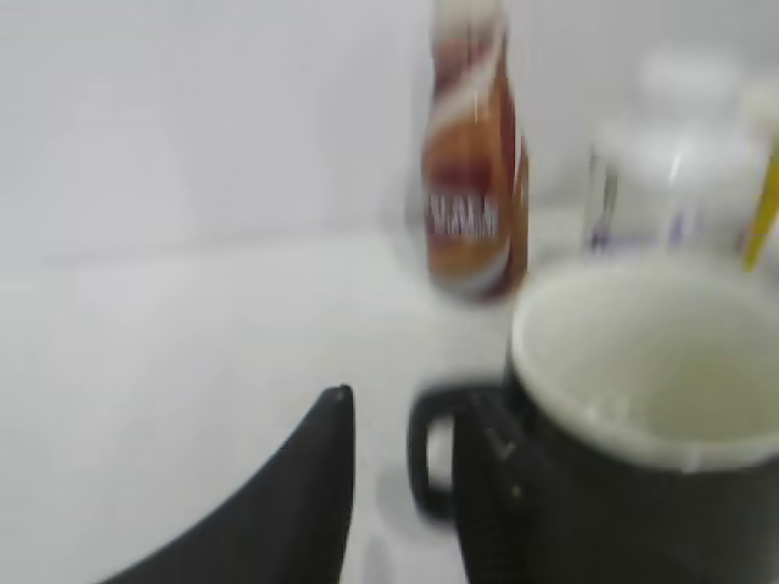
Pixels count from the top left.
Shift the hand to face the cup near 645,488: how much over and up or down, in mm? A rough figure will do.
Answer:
56 to the right, 21 down
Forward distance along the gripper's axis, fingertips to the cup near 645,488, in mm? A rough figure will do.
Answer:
13
